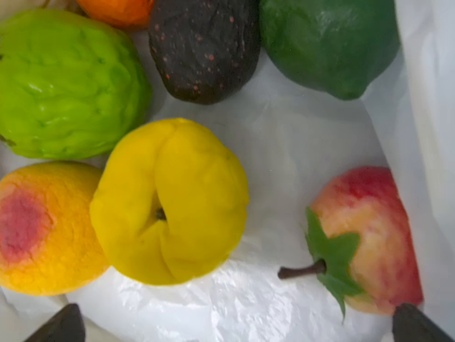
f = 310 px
Which would survive longer if the image were gradually cropped from the right: the matte black avocado @ column 206, row 9 or the green fruit @ column 64, row 91?
(1) the green fruit
(2) the matte black avocado
(1)
Scanning upward from the bottom edge of the image, which of the green fruit @ column 64, row 91 or the matte black avocado @ column 206, row 9 do you hit first?
(1) the matte black avocado
(2) the green fruit
(2)
If a scanner moves across this frame left to right, which of the green fruit @ column 64, row 91 or the matte black avocado @ column 206, row 9 gets scanned earlier?
(1) the matte black avocado
(2) the green fruit
(2)
